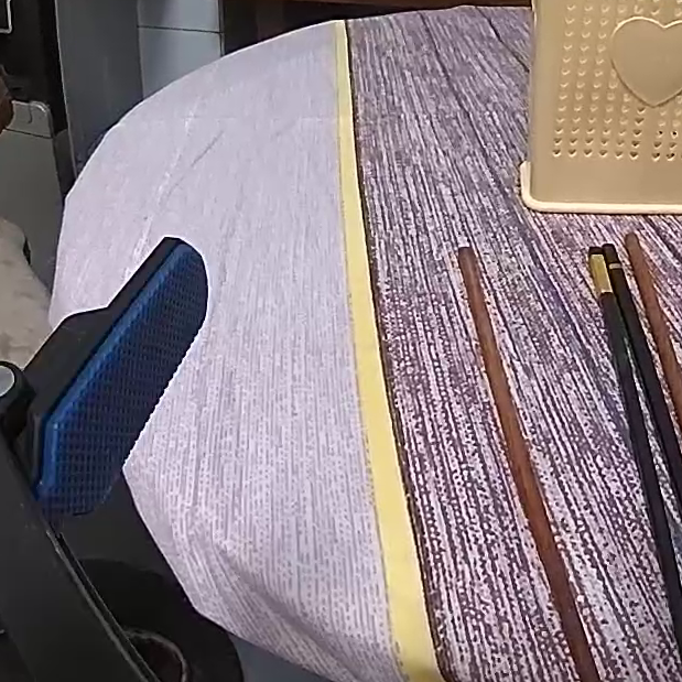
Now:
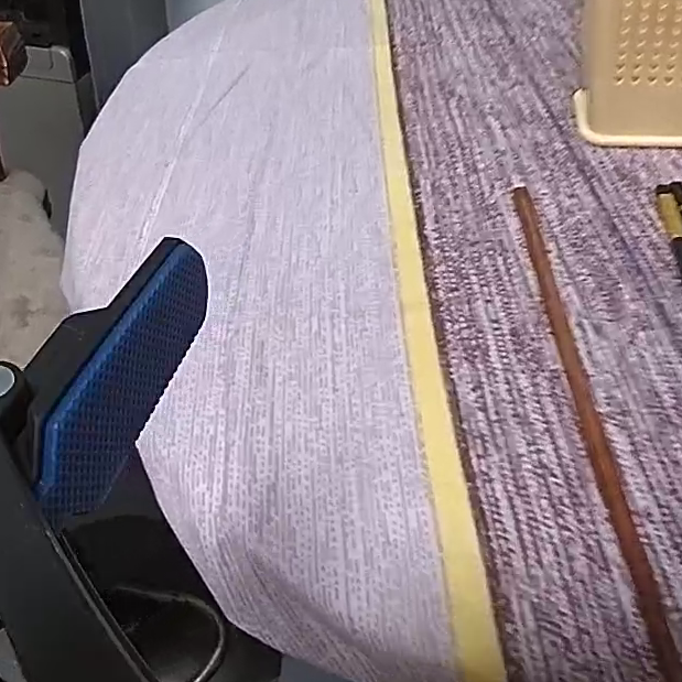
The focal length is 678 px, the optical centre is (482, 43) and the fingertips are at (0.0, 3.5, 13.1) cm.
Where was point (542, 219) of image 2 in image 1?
[483, 275]
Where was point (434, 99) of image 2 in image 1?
[391, 168]
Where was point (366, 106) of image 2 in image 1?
[329, 172]
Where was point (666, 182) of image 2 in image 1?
[598, 244]
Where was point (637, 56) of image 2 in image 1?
[573, 131]
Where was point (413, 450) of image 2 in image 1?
[360, 465]
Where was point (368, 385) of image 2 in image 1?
[323, 411]
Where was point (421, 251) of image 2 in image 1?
[373, 301]
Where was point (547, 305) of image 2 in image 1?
[483, 348]
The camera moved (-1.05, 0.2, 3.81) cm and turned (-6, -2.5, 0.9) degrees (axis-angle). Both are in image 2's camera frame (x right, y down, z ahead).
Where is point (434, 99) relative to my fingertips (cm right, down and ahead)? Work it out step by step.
In image 1: (391, 168)
Lens distortion: too large to triangulate
Estimated depth ~ 39.8 cm
Right of the camera = (x - centre x) * depth / focal length = (434 - 482) * 39.8 / 678 = -2.8 cm
Down from the camera = (y - centre y) * depth / focal length = (99 - 43) * 39.8 / 678 = 3.3 cm
Offset = (right, down, depth) - fingertips = (-2.8, 3.3, 39.8) - (0.0, 3.5, 13.1) = (-2.8, -0.2, 26.7) cm
Would closing now pinch that exact spot? no
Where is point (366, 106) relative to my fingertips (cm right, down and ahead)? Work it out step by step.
In image 1: (329, 172)
Lens distortion: small
Without the rotation = (329, 172) rotated by (6, 2.5, -0.9) degrees = (363, 101)
Disparity in y = 101 - 106 = -5 px, too small to triangulate
Estimated depth ~ 39.0 cm
Right of the camera = (x - centre x) * depth / focal length = (366 - 482) * 39.0 / 678 = -6.7 cm
Down from the camera = (y - centre y) * depth / focal length = (106 - 43) * 39.0 / 678 = 3.6 cm
Offset = (right, down, depth) - fingertips = (-6.7, 3.6, 39.0) - (0.0, 3.5, 13.1) = (-6.7, 0.1, 25.9) cm
Would closing now pinch that exact spot? no
